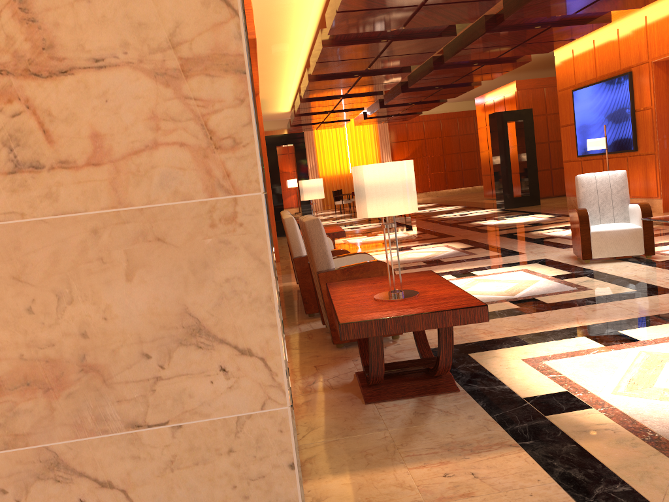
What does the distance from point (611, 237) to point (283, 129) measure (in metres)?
20.6

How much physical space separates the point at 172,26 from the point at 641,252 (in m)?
6.05

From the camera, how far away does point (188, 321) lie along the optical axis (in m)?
1.56

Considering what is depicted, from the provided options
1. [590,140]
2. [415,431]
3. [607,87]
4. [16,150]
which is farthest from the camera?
[607,87]

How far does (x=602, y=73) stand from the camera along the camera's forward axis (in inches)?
450

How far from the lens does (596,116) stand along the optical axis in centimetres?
1174

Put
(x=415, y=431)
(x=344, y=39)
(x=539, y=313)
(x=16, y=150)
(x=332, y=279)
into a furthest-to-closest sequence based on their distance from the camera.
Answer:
(x=344, y=39) > (x=539, y=313) > (x=332, y=279) > (x=415, y=431) > (x=16, y=150)

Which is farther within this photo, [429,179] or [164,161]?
[429,179]

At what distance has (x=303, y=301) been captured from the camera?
5204mm

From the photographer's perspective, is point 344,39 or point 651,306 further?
point 344,39

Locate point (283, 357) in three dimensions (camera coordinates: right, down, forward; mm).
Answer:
(-140, 358, 1601)

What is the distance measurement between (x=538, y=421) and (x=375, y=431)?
0.75m

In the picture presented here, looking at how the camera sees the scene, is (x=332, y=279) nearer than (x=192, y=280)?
No

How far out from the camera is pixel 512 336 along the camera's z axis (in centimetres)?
401

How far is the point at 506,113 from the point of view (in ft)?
48.5

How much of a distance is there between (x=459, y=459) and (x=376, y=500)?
43 centimetres

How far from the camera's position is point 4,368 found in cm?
151

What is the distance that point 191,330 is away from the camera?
61.5 inches

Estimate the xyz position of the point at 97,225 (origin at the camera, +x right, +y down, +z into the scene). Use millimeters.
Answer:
(-620, -7, 1516)

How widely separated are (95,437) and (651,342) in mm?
3296

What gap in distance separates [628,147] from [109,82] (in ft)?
36.7

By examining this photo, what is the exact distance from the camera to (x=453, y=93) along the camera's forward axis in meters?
16.2

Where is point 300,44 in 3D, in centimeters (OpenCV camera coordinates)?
(-73, -390, 1235)
